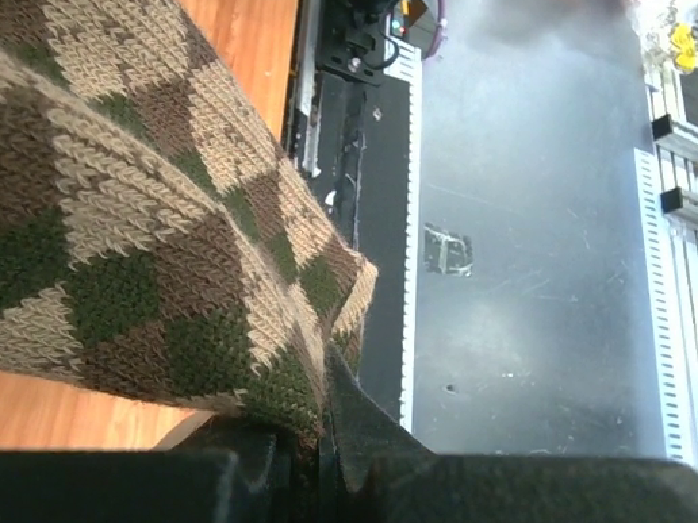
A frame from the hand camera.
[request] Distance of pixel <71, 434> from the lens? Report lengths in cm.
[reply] approx. 35.8 centimetres
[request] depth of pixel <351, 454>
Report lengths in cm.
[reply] approx. 7.4 centimetres
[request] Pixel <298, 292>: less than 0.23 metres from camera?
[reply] yes
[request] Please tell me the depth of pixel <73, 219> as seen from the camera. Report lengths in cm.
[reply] approx. 6.7 centimetres
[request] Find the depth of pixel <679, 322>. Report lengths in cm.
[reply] approx. 72.3 centimetres
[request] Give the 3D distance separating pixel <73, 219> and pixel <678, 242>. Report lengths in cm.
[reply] approx. 83.4 centimetres
